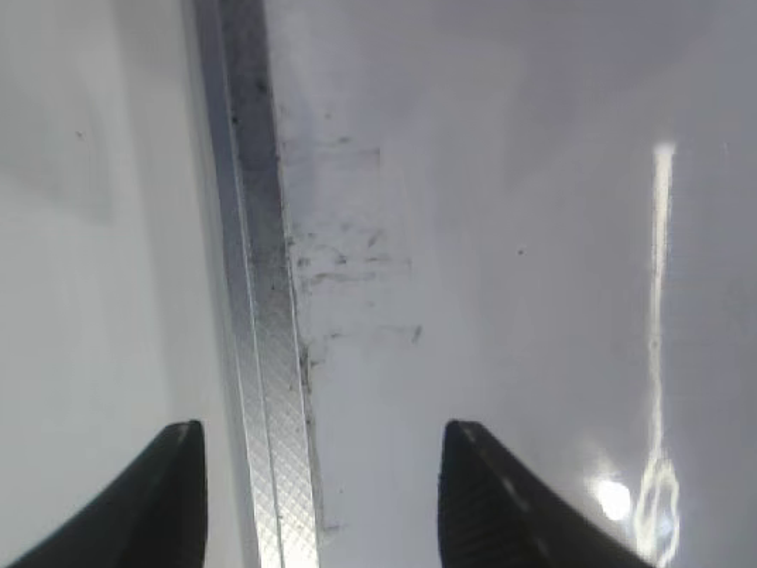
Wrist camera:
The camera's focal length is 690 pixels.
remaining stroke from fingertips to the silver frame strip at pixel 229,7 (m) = 0.07
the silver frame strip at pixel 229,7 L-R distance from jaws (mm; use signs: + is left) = +22
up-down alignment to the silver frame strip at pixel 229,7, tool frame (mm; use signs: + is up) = +76
